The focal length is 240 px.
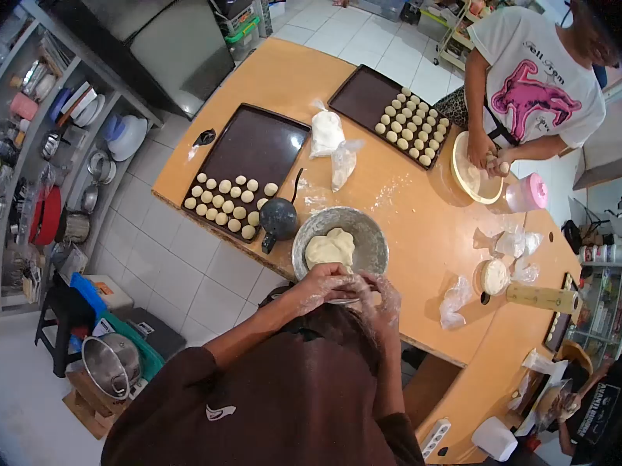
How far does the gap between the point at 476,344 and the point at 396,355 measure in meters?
0.476

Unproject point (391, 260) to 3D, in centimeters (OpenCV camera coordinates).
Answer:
(22.4, 7.5, 63.2)

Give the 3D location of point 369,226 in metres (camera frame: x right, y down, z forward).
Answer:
(0.143, -0.015, 0.572)

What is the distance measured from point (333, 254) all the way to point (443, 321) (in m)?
0.403

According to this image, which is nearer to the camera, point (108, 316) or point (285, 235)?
point (285, 235)

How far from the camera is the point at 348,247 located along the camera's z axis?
57.3 centimetres

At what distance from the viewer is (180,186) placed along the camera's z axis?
0.613 meters

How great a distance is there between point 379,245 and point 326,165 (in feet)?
0.867

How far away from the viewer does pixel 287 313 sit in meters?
0.395

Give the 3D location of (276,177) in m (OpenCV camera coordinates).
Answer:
(-0.091, -0.148, 0.624)

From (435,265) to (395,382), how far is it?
0.375 m

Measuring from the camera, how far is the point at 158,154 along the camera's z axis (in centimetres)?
135.2

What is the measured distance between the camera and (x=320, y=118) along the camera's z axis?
0.607 meters

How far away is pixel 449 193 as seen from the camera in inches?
25.40

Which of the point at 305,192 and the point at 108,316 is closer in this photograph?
the point at 305,192

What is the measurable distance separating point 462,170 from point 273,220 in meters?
0.632

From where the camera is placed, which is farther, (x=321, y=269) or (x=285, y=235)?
(x=285, y=235)

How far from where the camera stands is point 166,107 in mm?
1226

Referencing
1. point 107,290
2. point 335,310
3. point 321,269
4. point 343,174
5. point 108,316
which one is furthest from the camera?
point 107,290

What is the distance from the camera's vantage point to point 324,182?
2.113ft

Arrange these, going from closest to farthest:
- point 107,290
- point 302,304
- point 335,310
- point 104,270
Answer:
point 302,304, point 335,310, point 107,290, point 104,270

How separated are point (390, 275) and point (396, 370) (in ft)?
0.972

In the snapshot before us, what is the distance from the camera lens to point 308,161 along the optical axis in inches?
25.45
